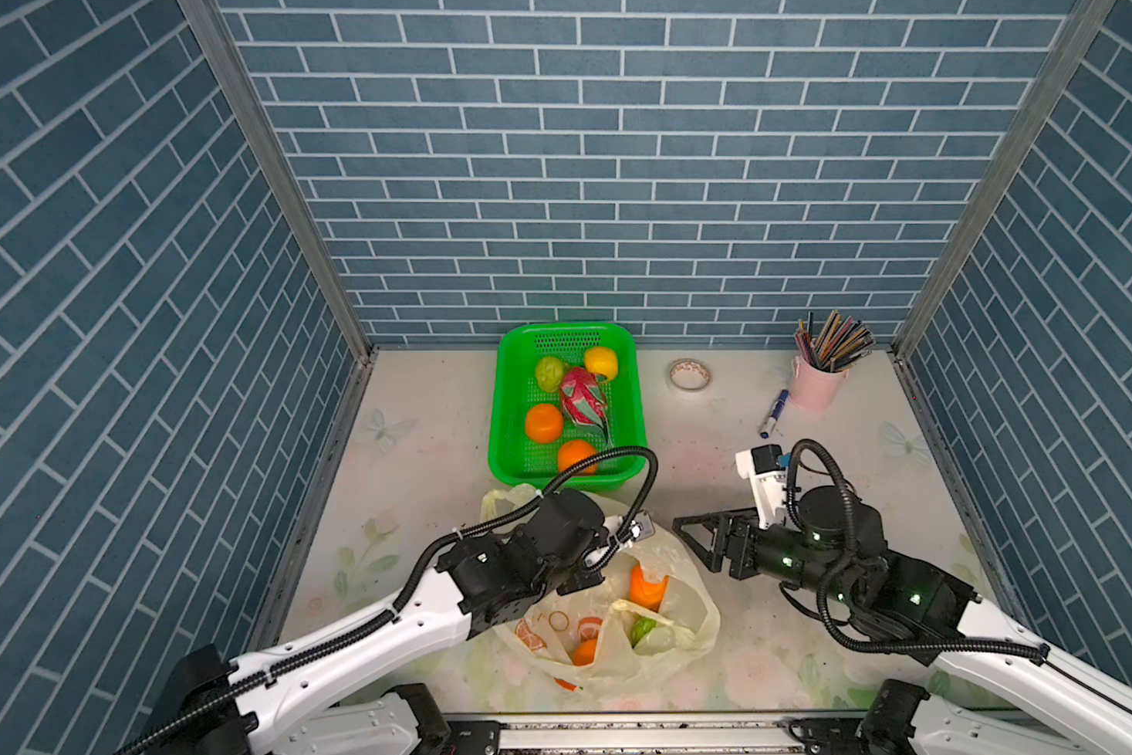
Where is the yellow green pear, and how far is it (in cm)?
(550, 372), 110.9 cm
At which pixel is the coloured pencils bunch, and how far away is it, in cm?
(834, 347), 107.6 cm
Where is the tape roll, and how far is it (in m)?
(688, 375), 1.188 m
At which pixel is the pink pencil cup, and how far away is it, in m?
(812, 390), 1.106 m
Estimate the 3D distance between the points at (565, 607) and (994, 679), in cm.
56.5
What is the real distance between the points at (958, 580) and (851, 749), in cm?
37.6
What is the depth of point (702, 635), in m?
0.734
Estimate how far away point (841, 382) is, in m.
1.087
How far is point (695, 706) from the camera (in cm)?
79.5
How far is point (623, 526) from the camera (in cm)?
65.5
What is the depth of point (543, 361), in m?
1.119
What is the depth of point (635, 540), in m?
0.663
